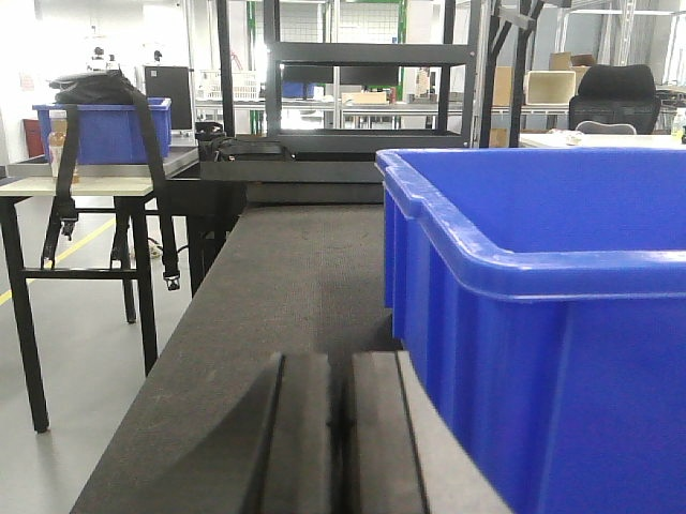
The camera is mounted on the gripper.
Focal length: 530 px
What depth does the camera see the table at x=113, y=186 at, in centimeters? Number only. 139.0
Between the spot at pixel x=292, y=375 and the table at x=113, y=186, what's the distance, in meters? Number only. 1.418
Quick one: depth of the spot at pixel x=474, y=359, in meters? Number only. 0.255
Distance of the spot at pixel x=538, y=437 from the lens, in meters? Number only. 0.240
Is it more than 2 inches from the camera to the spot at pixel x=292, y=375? Yes
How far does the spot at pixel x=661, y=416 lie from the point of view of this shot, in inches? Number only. 9.4
